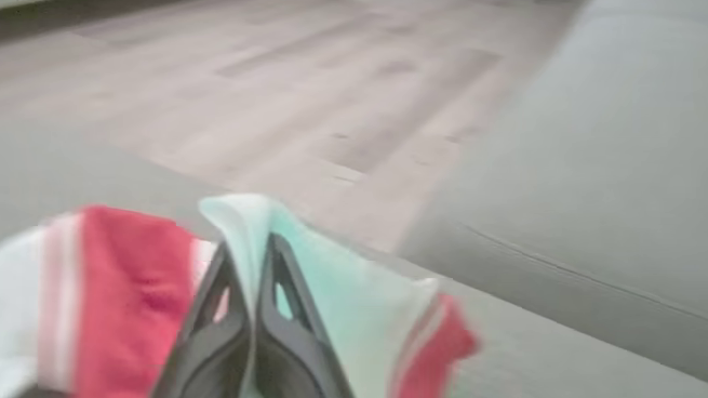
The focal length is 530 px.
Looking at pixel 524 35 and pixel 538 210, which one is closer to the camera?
pixel 538 210

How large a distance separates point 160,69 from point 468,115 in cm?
99.4

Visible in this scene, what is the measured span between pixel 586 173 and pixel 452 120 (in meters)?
1.058

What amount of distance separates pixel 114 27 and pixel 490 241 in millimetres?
2091

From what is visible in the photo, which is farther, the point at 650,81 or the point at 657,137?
the point at 650,81

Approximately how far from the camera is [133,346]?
21.8 centimetres

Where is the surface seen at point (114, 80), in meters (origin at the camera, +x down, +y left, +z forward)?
(-0.380, 0.757, 1.590)

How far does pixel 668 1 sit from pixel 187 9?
6.203 ft

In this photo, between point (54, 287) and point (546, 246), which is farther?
point (546, 246)

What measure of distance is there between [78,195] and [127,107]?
116.7 cm

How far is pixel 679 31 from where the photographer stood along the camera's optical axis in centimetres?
112.4

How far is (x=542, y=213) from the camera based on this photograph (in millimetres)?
504

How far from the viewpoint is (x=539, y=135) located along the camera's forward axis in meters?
0.646

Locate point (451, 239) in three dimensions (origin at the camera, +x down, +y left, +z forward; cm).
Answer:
(3.7, -8.6, 51.2)

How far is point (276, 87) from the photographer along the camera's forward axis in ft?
5.517

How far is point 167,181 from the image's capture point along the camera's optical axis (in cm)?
42.9

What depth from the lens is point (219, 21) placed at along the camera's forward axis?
230.0 cm

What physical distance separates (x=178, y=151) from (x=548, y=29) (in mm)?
2053

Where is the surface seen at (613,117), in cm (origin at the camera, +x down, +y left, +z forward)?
(-9.4, -29.4, 68.3)

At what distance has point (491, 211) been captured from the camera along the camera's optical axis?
0.514 meters

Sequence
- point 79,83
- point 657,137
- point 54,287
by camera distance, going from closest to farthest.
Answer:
1. point 54,287
2. point 657,137
3. point 79,83

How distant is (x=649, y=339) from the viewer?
1.462 feet

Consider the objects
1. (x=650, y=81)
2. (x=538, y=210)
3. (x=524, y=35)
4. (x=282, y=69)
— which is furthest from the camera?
(x=524, y=35)
